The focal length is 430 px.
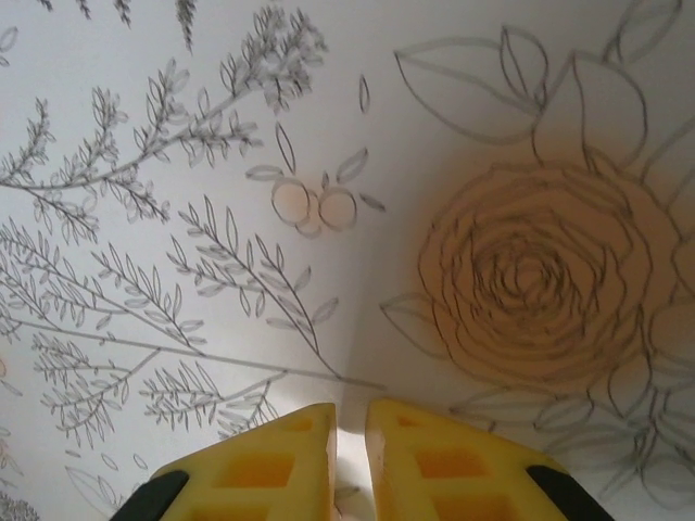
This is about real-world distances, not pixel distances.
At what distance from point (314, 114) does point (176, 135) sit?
35mm

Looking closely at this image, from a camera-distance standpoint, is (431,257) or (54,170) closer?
(431,257)

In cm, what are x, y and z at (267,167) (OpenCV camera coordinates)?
(-1.7, -1.9, 8.8)

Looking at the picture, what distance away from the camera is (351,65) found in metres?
0.076

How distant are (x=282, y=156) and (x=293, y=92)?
12 mm

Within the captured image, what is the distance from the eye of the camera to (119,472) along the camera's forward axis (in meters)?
0.138

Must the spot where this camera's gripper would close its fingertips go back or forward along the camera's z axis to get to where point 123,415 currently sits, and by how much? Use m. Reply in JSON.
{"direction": "forward", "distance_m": 0.036}

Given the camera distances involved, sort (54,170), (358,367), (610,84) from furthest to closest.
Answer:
(54,170) → (358,367) → (610,84)

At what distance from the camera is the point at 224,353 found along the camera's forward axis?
0.106 m

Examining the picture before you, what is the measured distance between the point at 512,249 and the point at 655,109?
28 mm

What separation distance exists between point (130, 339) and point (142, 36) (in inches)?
3.07

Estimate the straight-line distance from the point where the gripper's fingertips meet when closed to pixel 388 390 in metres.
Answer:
0.011

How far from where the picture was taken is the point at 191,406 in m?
0.115

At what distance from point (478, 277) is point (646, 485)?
0.046 metres

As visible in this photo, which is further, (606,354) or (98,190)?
(98,190)

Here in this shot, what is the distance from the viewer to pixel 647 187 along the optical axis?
0.206 ft

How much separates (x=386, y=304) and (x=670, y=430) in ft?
0.172

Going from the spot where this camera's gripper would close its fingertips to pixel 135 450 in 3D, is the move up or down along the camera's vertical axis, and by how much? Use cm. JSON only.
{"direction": "down", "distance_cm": 2.4}

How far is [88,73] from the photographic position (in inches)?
3.98

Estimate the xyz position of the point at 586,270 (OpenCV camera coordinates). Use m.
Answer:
(0.039, 0.002, 0.069)

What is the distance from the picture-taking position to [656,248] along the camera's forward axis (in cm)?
6.4

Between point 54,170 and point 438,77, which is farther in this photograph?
point 54,170

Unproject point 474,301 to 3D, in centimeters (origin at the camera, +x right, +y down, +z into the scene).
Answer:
(2.3, 0.8, 7.8)

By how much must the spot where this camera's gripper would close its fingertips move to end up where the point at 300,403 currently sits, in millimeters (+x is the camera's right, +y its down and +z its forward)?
(-13, -2, 7)

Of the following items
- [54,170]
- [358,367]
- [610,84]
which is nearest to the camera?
[610,84]

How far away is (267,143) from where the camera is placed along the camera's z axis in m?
0.087

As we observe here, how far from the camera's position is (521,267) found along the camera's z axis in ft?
0.239
